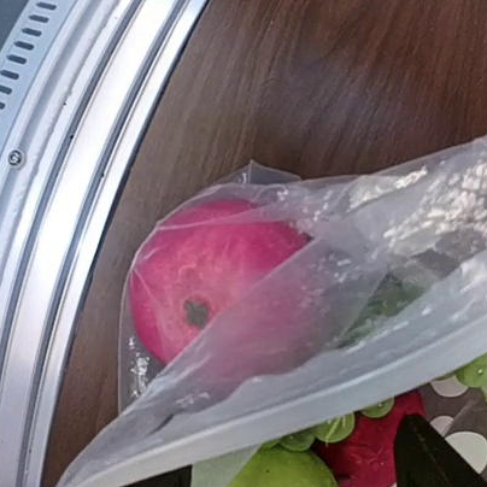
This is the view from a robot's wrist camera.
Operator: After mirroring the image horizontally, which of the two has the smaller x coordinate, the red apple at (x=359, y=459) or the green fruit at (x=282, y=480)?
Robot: the red apple
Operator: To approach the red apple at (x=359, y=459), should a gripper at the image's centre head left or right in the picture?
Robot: right
